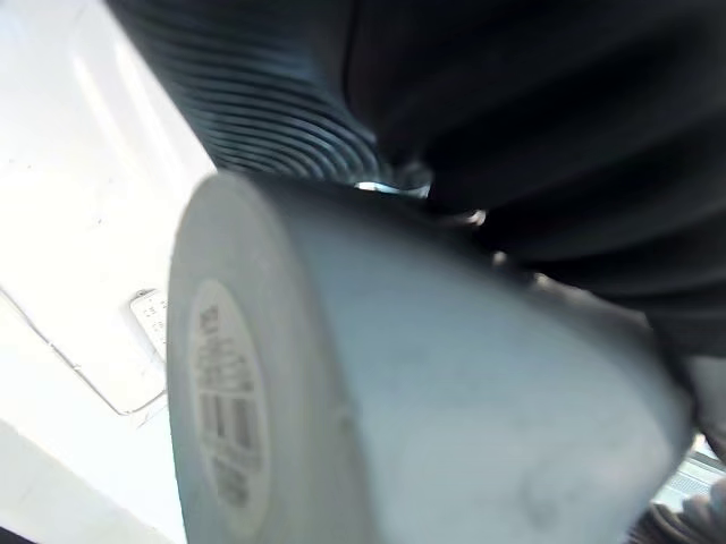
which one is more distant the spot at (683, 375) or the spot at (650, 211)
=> the spot at (683, 375)
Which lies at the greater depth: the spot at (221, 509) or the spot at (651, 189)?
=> the spot at (221, 509)
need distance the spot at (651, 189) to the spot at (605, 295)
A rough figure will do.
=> roughly 2 centimeters
